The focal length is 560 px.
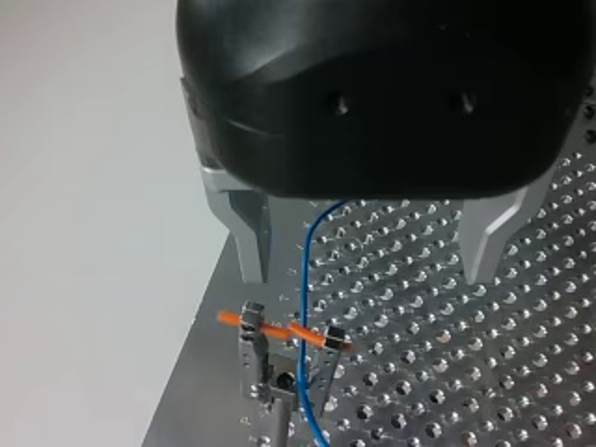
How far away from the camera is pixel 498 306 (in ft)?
1.195

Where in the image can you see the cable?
(302, 308)

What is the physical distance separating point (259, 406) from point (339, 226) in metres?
0.138

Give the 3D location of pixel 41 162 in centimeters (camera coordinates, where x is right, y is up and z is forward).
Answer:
(-18.3, 4.3, 41.9)

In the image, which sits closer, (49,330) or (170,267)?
(49,330)

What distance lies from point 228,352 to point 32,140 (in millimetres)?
227

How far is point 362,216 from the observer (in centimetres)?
40.1

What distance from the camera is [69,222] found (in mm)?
388

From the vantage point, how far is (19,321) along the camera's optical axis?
343 mm

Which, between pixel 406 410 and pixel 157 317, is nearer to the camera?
pixel 406 410

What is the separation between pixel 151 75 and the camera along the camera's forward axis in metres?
0.487

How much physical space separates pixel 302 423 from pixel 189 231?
152mm

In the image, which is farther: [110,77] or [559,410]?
[110,77]

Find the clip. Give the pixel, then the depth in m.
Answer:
(252, 351), 0.181 m

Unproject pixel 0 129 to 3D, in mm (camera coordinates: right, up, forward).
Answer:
(-220, 69, 435)

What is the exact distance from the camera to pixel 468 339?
1.143ft

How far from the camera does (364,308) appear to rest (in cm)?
35.8

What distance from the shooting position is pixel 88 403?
1.034 feet

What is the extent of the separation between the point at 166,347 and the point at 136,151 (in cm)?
16.5
